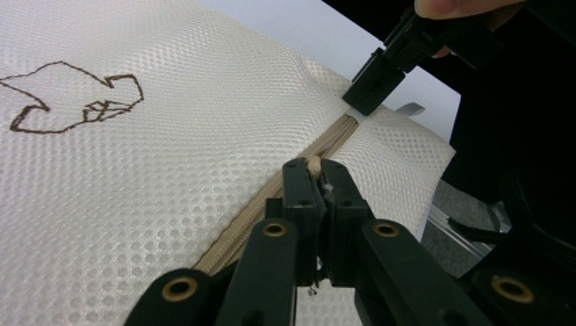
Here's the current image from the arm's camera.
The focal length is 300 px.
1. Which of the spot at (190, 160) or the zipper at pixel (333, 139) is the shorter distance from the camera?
That would be the spot at (190, 160).
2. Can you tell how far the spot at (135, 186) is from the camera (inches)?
Maybe 5.9 inches.
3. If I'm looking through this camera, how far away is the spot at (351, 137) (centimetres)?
The spot at (351, 137) sits about 22.5 centimetres away.
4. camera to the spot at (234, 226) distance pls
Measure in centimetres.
13.5 centimetres.
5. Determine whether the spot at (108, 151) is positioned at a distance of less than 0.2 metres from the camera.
Yep
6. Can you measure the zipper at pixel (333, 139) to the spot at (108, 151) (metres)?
~0.143 metres
